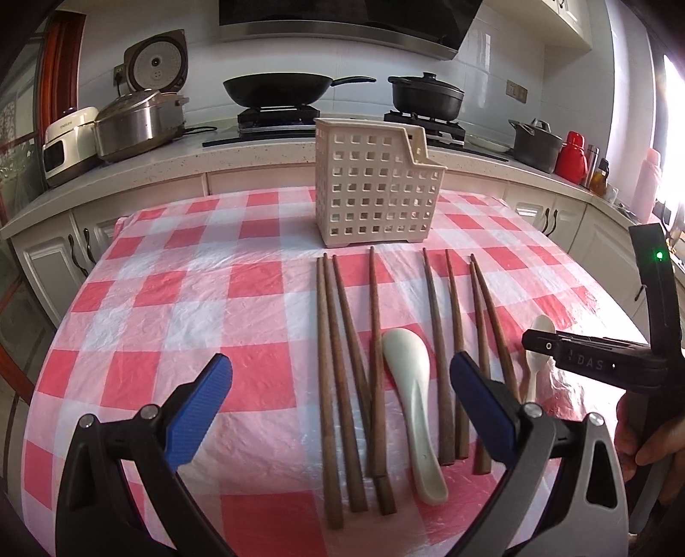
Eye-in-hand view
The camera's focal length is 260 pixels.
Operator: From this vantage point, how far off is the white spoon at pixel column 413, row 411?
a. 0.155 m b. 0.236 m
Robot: a.
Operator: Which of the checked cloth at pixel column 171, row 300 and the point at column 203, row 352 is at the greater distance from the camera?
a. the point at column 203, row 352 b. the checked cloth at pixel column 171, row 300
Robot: b.
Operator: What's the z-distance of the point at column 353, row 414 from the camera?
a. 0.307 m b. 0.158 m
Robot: b.
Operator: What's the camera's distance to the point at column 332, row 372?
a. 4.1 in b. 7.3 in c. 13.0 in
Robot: b.
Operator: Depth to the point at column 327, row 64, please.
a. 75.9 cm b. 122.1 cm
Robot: a.
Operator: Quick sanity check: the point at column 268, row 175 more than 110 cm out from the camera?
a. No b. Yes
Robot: a.
